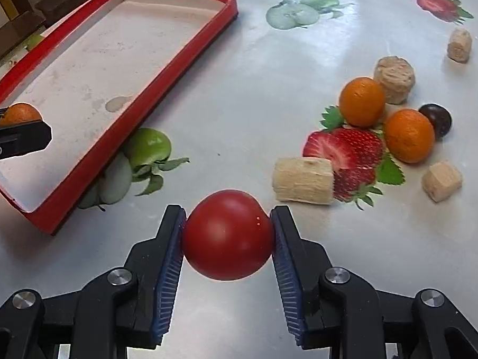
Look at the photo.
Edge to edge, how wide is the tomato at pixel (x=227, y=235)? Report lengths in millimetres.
Looks like 31 mm.

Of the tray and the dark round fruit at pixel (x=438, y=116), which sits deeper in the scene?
The farther one is the tray.

